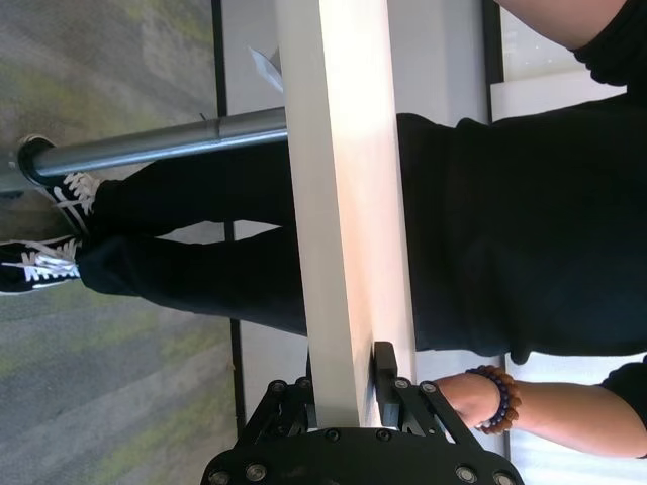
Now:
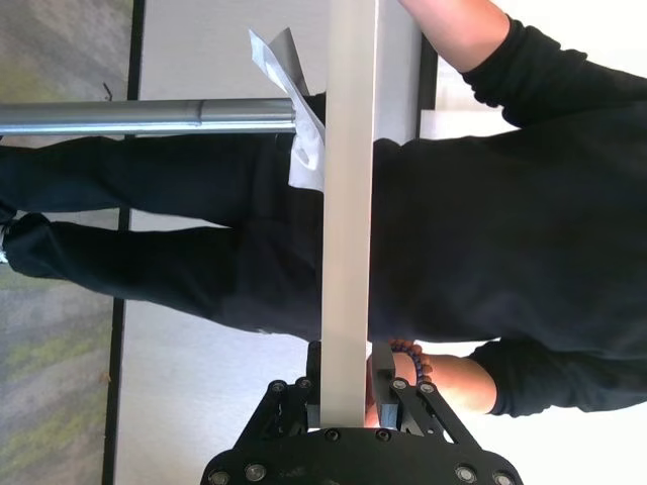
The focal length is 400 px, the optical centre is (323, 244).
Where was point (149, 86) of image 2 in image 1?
[235, 109]
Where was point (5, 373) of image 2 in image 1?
[162, 362]
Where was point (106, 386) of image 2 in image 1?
[232, 374]
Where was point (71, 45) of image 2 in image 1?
[174, 87]
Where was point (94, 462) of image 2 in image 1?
[231, 439]
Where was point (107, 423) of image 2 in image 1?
[236, 406]
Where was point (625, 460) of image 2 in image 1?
out of view
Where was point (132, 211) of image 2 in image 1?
[235, 220]
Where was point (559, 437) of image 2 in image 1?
out of view
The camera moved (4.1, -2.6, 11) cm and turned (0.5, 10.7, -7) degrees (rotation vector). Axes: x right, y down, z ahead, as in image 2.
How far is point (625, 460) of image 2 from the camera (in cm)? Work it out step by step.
Match in image 1: out of view, so can't triangulate
Depth by eye ≈ 118.5 cm
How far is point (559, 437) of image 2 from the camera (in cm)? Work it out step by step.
Match in image 1: out of view, so can't triangulate
Depth by eye ≈ 119.9 cm
